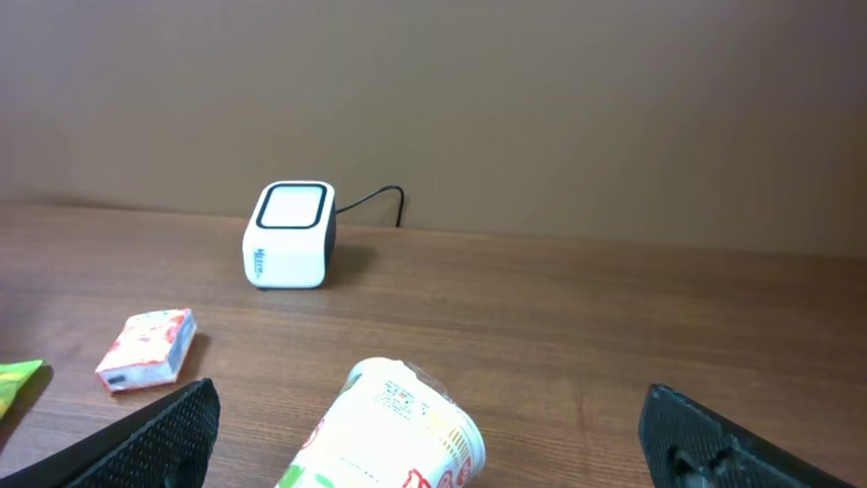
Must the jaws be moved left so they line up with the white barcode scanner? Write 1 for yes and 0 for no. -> 1
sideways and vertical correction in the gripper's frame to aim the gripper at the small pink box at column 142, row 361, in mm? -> left: 226 millimeters, down: 155 millimeters
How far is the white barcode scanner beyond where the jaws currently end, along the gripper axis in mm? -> approx. 368 millimeters
